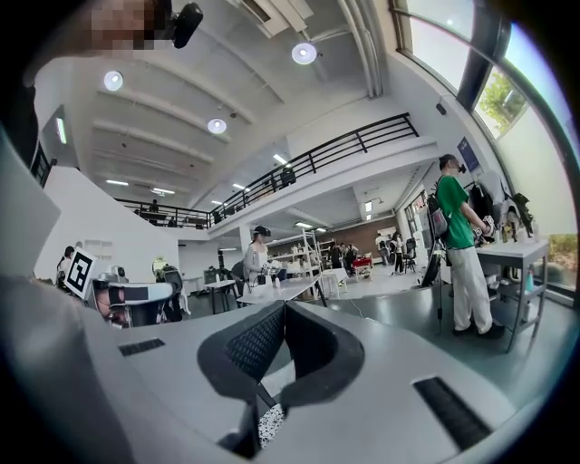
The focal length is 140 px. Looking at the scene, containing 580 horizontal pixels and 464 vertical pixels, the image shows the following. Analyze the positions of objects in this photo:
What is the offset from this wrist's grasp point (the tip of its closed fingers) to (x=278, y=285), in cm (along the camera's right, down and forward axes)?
(-9.0, 59.2, 160.3)

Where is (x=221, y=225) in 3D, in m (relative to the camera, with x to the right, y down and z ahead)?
(-2.411, -0.377, 4.822)

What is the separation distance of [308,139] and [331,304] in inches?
166.33

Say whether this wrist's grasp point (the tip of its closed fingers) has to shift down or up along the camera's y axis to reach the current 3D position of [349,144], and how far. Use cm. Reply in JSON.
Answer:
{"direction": "up", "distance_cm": 220.3}

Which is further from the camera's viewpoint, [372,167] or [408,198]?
[408,198]

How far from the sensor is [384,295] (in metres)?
2.361

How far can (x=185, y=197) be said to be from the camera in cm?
749.1

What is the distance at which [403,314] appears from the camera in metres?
1.396

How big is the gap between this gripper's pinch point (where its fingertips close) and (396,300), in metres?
2.910

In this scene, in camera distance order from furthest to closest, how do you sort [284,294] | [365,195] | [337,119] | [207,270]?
[207,270] > [365,195] > [337,119] > [284,294]

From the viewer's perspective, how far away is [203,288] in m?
5.681

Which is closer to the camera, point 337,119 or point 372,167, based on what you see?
point 372,167

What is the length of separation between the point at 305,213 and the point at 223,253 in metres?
5.125

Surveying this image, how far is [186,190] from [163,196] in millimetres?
1408

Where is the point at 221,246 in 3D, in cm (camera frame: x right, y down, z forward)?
(-355.4, 64.3, 710.7)

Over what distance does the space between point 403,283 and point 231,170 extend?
712.2 centimetres

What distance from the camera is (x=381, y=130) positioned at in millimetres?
2288

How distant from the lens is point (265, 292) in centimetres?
160.5

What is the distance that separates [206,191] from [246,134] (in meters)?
3.483

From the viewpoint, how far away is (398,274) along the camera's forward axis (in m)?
3.923

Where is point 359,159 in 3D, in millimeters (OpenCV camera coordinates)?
(1465, -1530, 2343)

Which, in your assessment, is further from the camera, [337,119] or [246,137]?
[246,137]

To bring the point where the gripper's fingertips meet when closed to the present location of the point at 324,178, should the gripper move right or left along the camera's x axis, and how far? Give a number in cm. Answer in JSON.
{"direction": "right", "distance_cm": 83.7}

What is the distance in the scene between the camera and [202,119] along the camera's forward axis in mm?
3672

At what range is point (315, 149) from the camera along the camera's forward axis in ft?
10.157

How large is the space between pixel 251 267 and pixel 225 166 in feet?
17.509

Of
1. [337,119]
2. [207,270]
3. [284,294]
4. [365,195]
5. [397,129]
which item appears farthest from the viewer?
[207,270]
